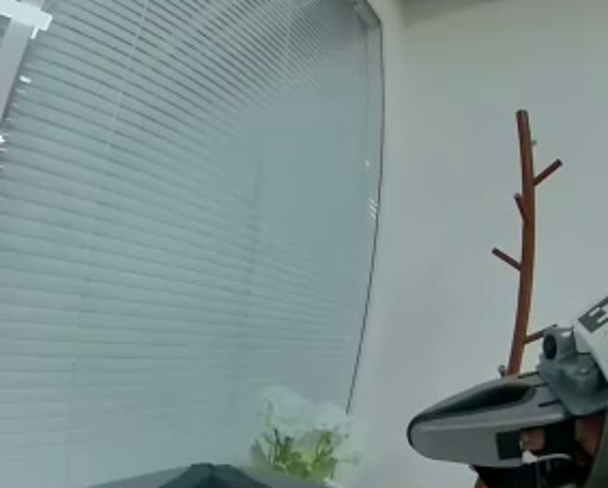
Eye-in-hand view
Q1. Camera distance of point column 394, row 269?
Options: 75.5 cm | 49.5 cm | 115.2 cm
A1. 115.2 cm

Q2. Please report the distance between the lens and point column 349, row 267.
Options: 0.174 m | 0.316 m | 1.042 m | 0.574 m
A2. 1.042 m

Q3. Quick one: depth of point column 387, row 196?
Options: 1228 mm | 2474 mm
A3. 1228 mm

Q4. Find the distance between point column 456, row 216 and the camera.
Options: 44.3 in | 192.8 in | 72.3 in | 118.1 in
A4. 44.3 in

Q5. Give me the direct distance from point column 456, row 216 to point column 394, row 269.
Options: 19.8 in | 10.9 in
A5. 10.9 in

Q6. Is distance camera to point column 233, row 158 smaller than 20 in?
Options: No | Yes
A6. No

